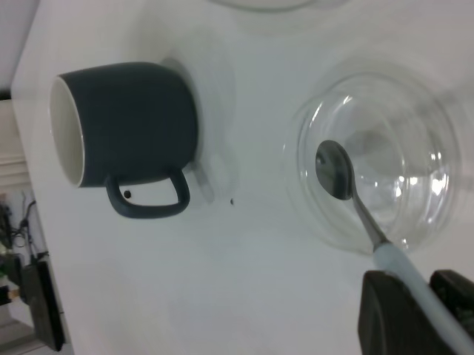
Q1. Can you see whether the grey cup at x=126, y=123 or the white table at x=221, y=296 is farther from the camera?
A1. The white table, it's more distant.

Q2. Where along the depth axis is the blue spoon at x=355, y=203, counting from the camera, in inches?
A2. That's 8.9 inches.

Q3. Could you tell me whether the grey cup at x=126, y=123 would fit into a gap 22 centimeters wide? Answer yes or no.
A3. Yes.

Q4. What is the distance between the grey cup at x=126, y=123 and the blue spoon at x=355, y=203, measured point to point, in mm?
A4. Straight line: 163 millimeters.

